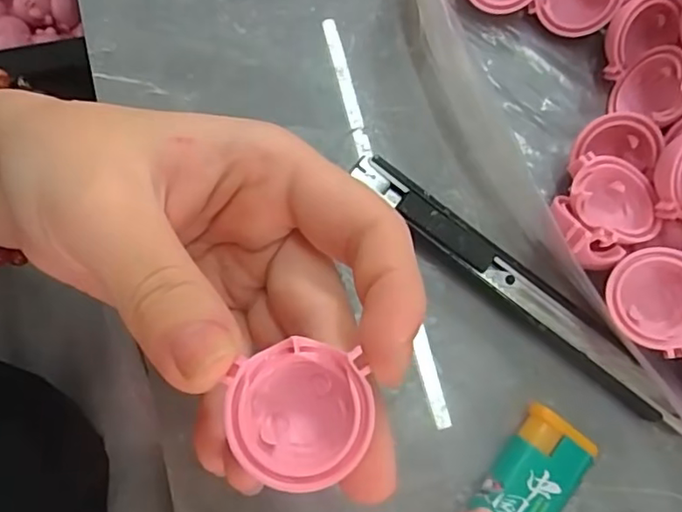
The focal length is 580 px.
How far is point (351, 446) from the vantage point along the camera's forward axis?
11.6 cm

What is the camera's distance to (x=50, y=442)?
0.30 metres

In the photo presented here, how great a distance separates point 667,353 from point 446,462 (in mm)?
74

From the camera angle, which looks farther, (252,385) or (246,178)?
(246,178)

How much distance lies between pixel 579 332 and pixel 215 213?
0.401 feet

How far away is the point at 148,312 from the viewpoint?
12.3 cm

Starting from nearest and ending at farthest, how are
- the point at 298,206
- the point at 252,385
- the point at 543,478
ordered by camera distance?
the point at 252,385 < the point at 298,206 < the point at 543,478

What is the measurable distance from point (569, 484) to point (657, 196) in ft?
0.30

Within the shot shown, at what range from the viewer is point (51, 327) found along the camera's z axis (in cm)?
33.8

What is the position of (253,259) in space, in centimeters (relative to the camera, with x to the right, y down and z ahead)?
(-2.4, 0.1, 15.7)

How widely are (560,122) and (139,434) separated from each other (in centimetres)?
28.1

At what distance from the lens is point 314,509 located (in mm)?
183

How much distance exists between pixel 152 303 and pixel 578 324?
137mm

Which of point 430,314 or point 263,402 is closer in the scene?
point 263,402

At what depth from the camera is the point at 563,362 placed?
194 mm

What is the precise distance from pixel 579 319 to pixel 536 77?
0.09 m

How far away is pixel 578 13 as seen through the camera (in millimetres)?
218

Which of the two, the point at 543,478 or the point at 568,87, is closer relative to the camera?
the point at 543,478

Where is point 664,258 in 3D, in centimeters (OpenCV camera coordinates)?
(9.8, 0.1, 17.9)

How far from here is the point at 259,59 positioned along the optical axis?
8.34 inches

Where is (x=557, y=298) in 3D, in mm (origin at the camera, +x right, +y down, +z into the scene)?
(71, 14, 193)

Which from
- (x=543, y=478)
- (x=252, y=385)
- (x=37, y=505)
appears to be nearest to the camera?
(x=252, y=385)

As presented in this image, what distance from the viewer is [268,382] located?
0.408ft
